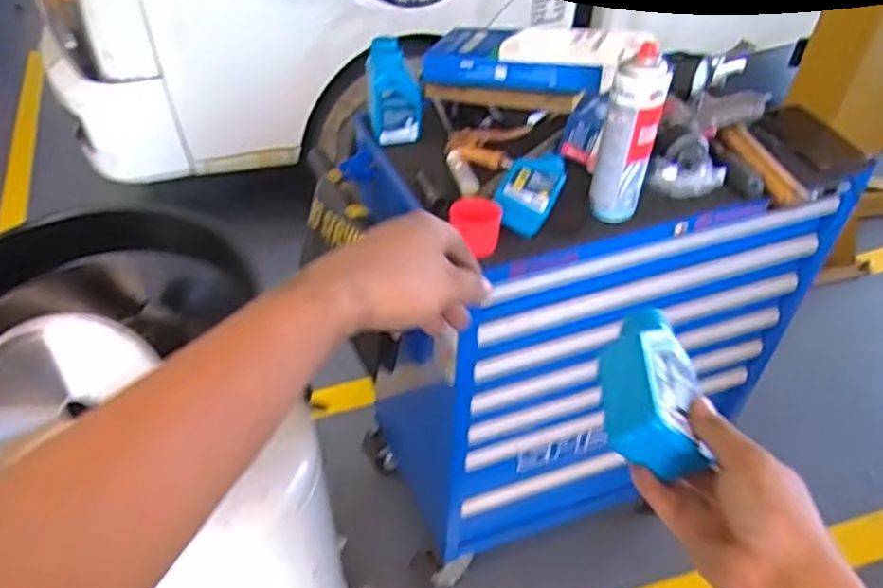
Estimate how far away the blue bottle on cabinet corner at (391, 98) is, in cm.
102.4
